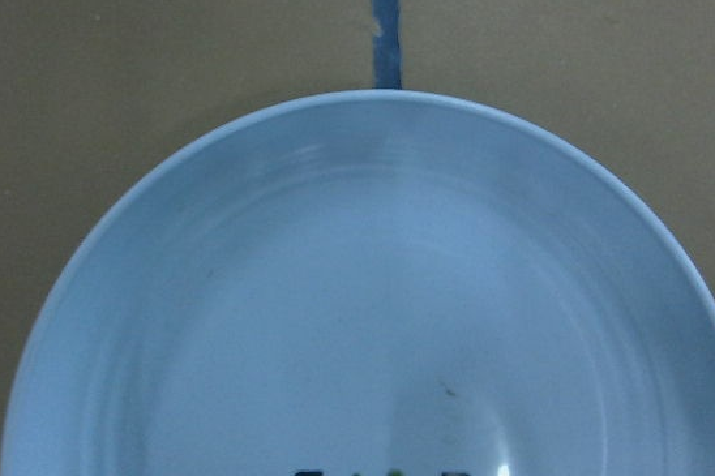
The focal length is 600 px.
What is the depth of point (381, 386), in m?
0.185
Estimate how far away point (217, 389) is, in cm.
18.3
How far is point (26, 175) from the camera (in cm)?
19.4
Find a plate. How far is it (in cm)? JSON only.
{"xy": [369, 288], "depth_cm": 19.0}
